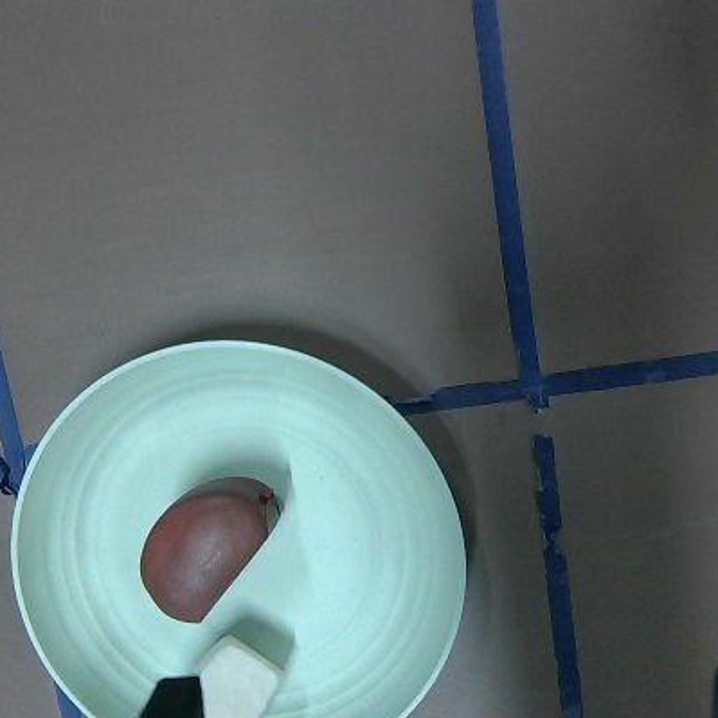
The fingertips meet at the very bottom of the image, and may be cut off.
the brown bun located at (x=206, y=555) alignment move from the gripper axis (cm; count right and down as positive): (-9.1, 3.1)
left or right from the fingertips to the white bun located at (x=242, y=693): left
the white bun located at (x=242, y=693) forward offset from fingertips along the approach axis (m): 0.214
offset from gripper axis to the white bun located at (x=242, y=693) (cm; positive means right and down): (-8.2, 10.4)
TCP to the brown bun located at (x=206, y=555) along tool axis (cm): 19.1
